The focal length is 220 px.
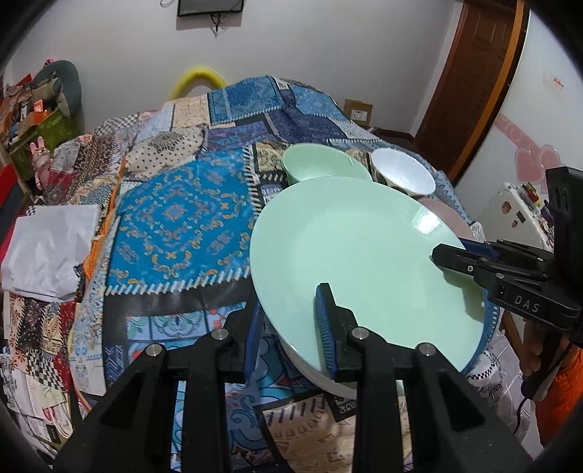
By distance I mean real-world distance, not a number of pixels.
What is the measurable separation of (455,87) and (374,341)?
2.413 metres

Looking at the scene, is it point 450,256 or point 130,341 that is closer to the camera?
point 450,256

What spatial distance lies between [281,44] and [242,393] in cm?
171.1

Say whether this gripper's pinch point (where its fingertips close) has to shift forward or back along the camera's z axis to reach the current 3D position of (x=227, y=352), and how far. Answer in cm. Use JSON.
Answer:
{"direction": "back", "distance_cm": 6.1}

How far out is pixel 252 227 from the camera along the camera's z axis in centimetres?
28.9

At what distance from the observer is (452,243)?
0.168m

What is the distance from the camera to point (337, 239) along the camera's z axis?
0.154 m

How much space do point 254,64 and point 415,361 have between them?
166.6 centimetres

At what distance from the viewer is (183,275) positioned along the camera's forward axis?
0.240 meters

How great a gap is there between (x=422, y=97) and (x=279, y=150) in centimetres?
232.2

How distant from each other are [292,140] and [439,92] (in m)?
2.113

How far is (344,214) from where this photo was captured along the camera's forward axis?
170mm

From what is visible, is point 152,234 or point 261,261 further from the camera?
point 152,234

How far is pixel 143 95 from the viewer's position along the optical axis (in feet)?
3.397

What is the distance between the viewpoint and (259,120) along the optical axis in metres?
0.639

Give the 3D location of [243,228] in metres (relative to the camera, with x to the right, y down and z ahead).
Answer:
(-0.064, -0.009, 0.291)

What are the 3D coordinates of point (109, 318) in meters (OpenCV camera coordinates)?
(-0.208, 0.095, 0.178)

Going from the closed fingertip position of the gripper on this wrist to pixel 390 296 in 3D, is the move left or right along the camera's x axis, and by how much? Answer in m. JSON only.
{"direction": "right", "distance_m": 0.065}

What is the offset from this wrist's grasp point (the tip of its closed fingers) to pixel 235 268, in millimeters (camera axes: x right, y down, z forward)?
(-66, 4, 122)

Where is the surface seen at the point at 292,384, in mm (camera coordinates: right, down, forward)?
(0, 140, 176)

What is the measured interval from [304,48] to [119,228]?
161.6cm

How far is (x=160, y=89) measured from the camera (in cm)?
106.1

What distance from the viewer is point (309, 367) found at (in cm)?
9.3

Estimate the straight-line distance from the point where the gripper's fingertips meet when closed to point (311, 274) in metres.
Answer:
0.016

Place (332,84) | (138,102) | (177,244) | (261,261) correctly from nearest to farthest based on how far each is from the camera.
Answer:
(261,261) → (177,244) → (138,102) → (332,84)

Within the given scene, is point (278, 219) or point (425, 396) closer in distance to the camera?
point (425, 396)

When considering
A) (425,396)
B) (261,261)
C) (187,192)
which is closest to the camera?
(425,396)
